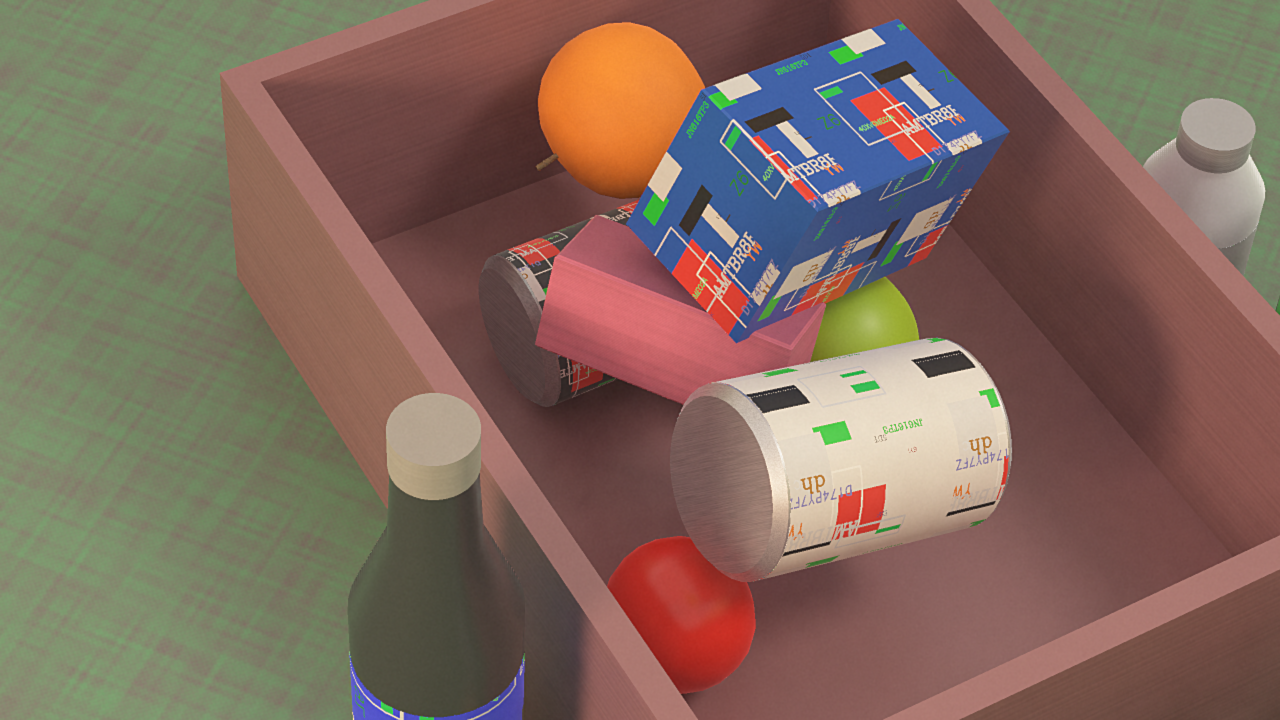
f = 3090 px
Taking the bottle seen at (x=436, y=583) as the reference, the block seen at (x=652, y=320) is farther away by 0.17m.
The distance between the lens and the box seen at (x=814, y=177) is 1.12m.
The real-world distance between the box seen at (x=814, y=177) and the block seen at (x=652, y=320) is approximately 0.09m.
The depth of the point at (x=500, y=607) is 1.03m.
